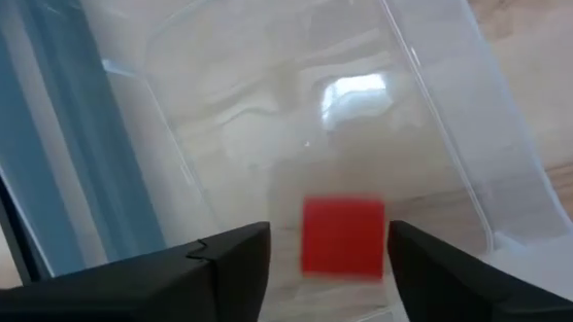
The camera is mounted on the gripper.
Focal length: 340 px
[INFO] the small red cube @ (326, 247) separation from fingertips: 0.019m
